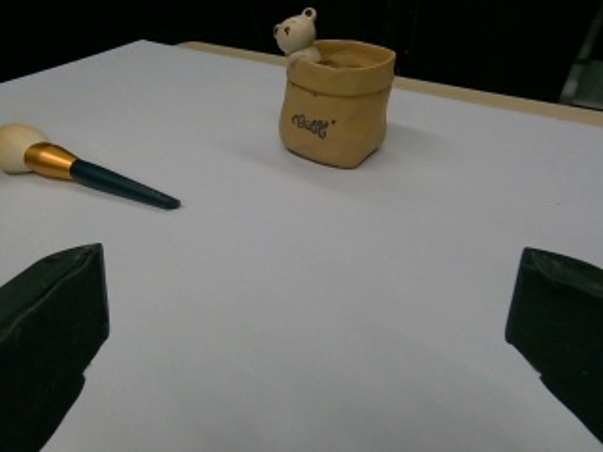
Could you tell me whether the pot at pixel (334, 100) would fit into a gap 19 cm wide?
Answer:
Yes.
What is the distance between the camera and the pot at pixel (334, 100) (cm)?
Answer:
Somewhere near 28.6 cm.
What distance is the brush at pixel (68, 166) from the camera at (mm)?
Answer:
316 mm from the camera.
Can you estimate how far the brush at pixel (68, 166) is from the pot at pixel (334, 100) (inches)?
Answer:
My estimate is 8.1 in.
